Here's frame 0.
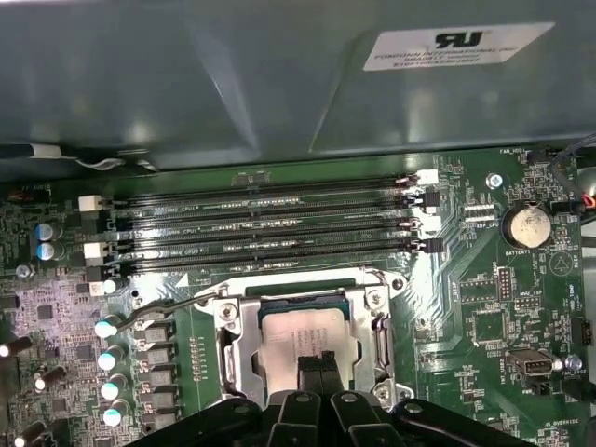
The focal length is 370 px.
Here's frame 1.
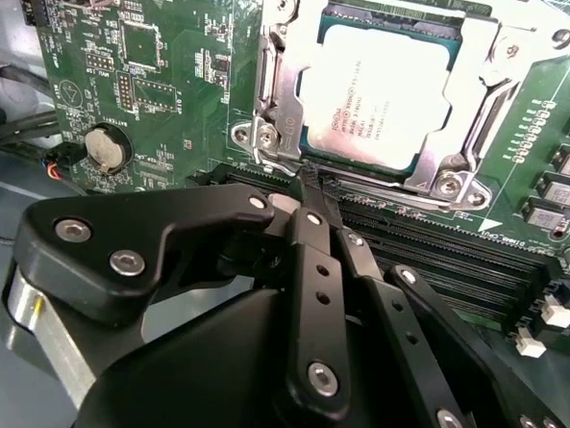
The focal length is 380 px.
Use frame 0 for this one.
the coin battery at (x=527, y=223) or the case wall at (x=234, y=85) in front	the case wall
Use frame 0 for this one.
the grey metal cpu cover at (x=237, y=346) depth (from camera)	16.8 cm
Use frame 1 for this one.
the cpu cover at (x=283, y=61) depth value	12.9 cm
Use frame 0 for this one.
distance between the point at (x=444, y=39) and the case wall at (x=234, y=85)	4.4 cm
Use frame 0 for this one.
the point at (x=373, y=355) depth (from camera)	17.4 cm
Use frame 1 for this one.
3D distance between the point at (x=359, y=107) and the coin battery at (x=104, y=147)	11.9 cm
